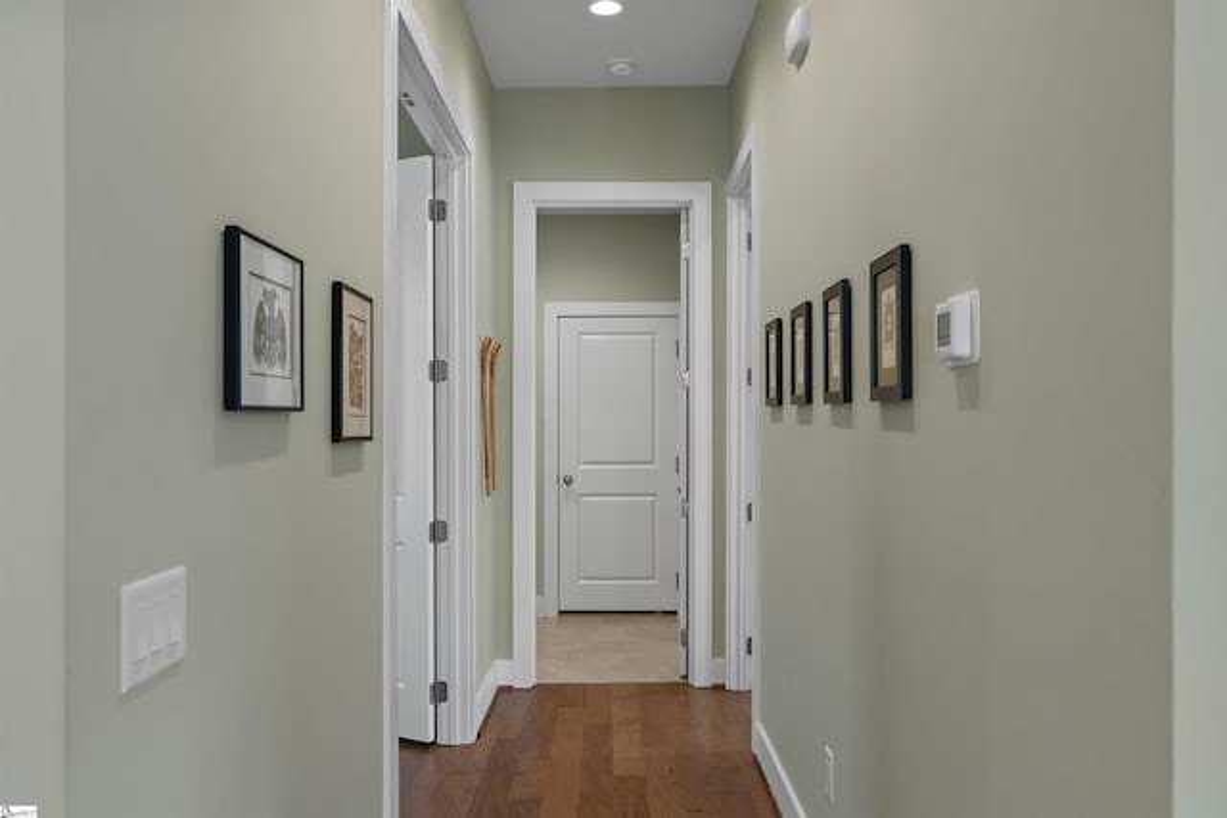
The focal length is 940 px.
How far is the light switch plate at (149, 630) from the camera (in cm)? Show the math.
Edge pixels: (183, 566), (122, 694)
Real span ≈ 17.3 cm
Span in the image = sqrt((183 - 122)^2 + (694 - 566)^2) = 142 px
Depth = focal length * real span / span in the image = 940 * 17.3 / 142 = 114.5 cm
